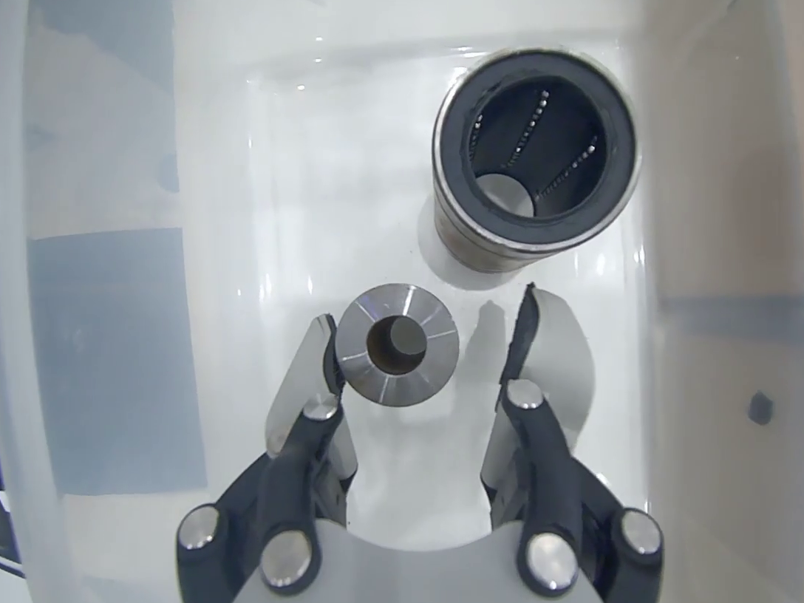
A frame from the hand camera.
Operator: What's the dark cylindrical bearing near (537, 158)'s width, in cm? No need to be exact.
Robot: 5 cm
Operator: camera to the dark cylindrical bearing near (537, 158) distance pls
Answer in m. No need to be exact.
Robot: 0.12 m
